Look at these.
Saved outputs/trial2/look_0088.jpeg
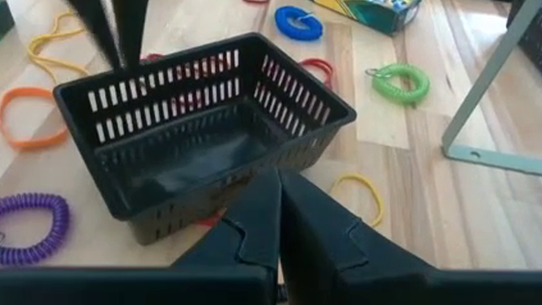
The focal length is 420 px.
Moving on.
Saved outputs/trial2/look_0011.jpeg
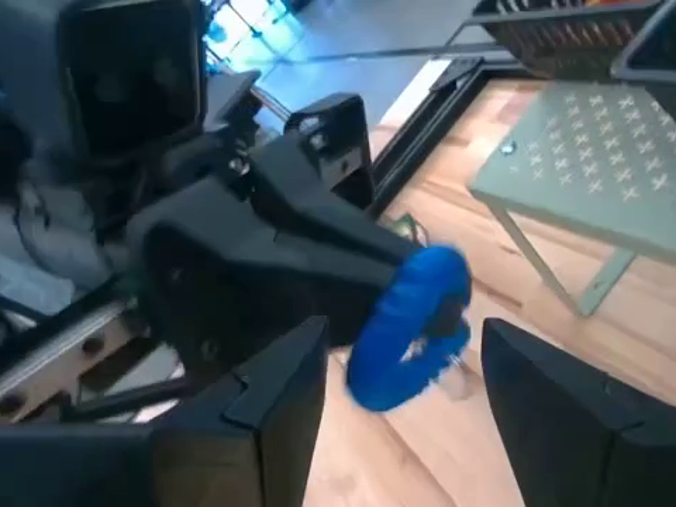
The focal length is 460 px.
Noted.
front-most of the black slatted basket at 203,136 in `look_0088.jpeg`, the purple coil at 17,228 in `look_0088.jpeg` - The purple coil
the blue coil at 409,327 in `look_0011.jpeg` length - 0.046 m
